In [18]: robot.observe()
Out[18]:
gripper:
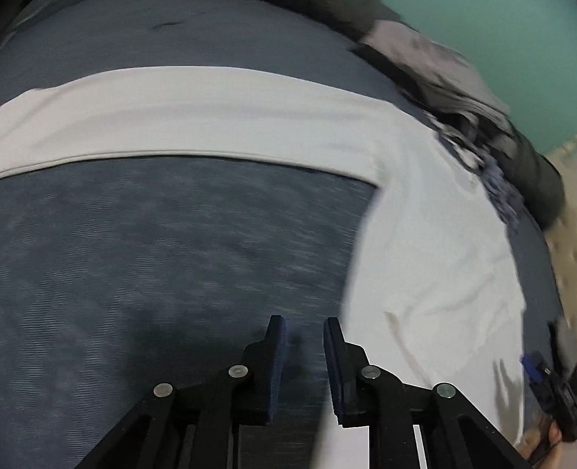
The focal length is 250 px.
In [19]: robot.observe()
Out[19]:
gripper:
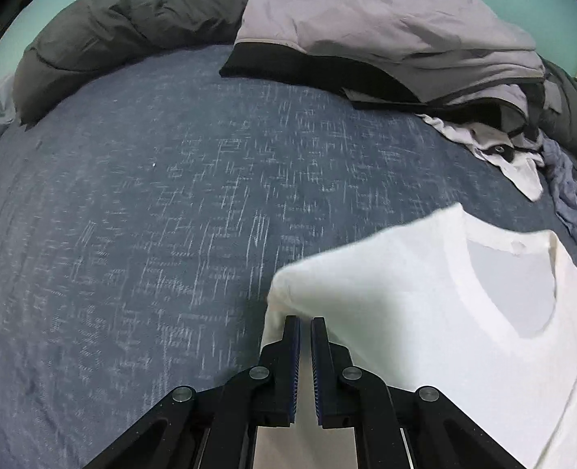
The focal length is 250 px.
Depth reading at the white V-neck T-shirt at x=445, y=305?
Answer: 12.8 cm.
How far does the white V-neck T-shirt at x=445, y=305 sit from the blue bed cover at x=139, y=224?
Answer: 20.9 cm.
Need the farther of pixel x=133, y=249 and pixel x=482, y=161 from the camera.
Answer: Pixel x=482, y=161.
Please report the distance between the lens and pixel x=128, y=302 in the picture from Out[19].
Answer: 12.6 cm.
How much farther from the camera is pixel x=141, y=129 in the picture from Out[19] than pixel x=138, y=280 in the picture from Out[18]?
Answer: 8.3 cm.
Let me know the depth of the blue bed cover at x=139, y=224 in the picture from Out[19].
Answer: 15.3 cm.
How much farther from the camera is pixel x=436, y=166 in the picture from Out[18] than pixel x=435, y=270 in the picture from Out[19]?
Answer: 23.4 cm.
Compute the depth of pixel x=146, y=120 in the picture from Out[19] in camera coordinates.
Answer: 21.7 cm.
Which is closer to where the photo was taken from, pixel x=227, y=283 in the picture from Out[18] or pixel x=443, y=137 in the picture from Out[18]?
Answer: Pixel x=227, y=283 in the picture from Out[18].
